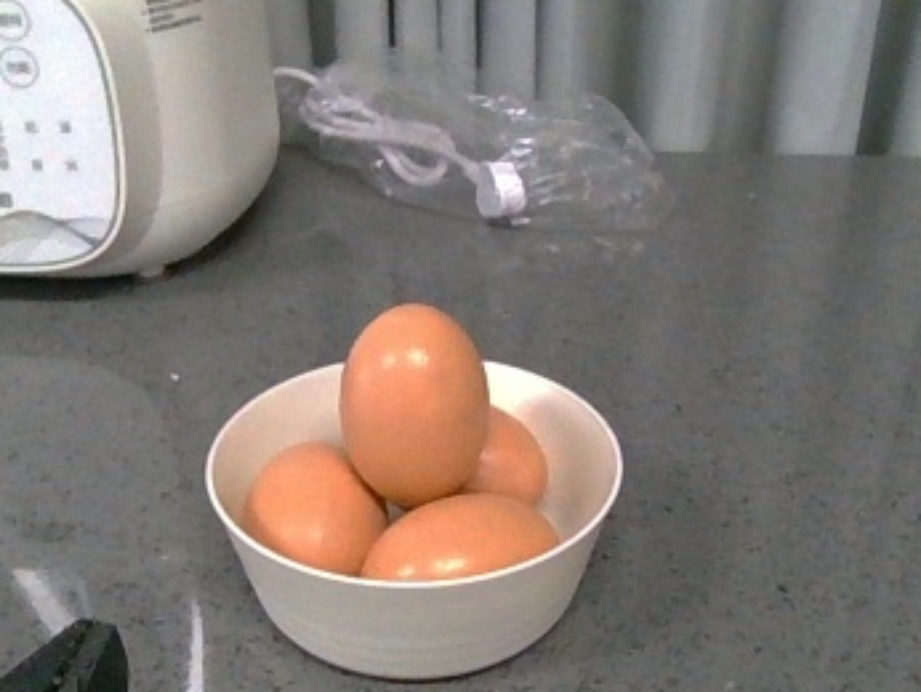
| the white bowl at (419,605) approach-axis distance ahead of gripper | 5.0 in |
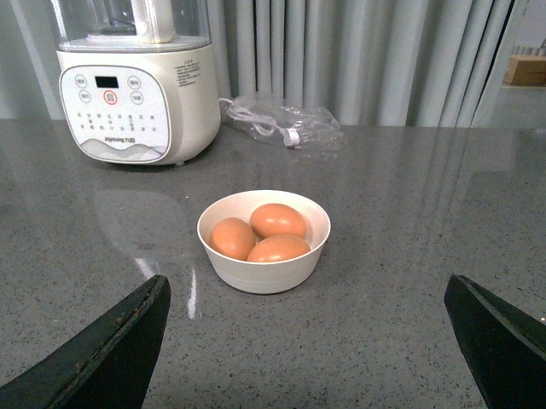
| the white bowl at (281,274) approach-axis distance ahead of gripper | 5.2 in |
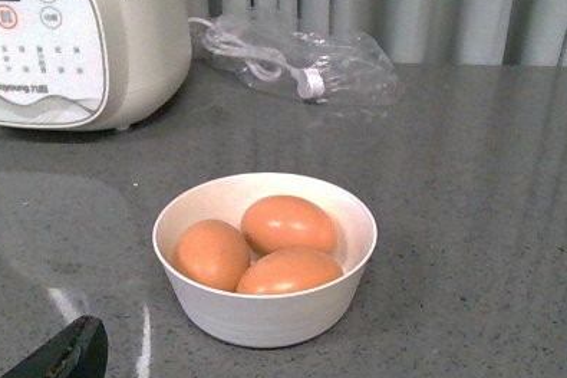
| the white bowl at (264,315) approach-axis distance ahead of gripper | 5.1 in |
